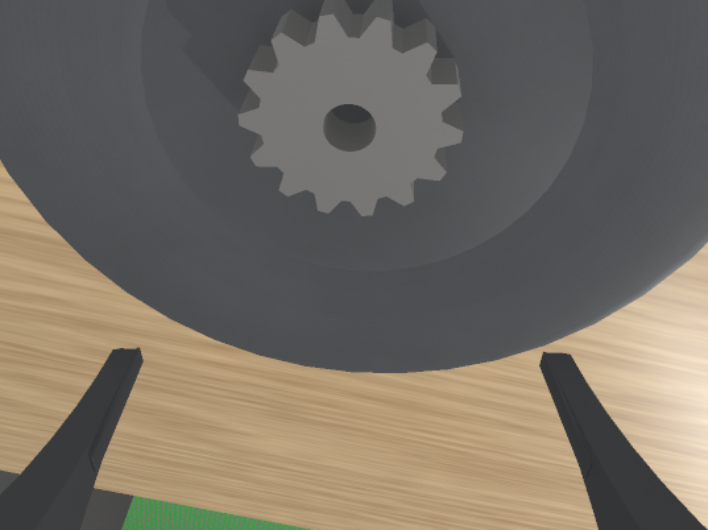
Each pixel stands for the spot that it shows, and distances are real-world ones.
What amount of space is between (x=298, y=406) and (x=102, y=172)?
15.3 centimetres

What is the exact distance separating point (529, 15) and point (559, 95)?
2.4 centimetres

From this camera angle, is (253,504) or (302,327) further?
(253,504)

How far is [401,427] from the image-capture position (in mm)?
286

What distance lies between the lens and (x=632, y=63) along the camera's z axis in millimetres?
144

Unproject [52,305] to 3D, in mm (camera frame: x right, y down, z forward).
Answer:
(-130, 17, 240)

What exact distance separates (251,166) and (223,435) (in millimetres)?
183

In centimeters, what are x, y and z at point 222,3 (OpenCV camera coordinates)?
(-3.4, -6.7, 14.3)

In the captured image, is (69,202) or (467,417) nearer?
(69,202)

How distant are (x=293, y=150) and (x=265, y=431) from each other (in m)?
0.190

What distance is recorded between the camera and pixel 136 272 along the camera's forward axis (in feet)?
0.660

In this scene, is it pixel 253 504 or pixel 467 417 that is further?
pixel 253 504

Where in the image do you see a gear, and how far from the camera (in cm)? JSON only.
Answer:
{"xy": [361, 78], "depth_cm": 13.9}

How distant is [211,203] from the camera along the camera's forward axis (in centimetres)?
18.9

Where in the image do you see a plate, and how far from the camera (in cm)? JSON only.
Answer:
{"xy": [483, 252], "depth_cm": 19.4}

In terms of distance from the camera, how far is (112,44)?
150 millimetres

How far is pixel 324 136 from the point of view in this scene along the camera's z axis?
15.1 cm

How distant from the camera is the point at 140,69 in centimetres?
15.7

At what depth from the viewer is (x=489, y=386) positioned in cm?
25.6
